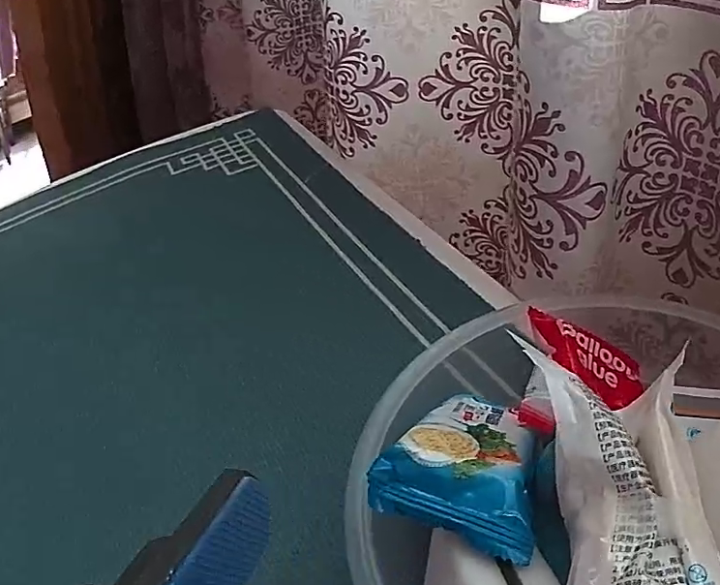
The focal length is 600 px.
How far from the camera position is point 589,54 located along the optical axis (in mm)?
225

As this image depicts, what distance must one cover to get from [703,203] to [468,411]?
0.193 meters

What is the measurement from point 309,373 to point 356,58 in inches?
9.51

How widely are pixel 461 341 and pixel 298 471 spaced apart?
3.65 inches

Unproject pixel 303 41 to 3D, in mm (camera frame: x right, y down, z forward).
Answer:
(-78, -290, 656)

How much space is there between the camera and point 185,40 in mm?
885

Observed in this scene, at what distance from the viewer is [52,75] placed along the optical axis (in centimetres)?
62.7

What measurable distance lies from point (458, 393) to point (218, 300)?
6.34 inches

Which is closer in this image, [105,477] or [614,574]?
[614,574]

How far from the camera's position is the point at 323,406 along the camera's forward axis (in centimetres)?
28.3

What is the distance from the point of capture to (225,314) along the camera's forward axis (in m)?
0.339

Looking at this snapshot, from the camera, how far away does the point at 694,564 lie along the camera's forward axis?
0.121 meters

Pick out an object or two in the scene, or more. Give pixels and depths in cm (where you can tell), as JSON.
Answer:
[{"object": "white printed packet", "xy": [633, 552], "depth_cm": 12.9}, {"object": "red glue pack", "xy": [594, 363]}, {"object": "teal table mat", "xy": [23, 397], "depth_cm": 30.0}]

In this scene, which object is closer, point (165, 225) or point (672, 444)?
point (672, 444)

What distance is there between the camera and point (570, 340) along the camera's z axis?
24.6cm

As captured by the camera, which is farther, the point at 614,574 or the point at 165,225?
the point at 165,225

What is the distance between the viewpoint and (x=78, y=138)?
0.727m

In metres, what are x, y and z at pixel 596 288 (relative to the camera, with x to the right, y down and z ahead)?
(0.127, -0.003, 0.305)
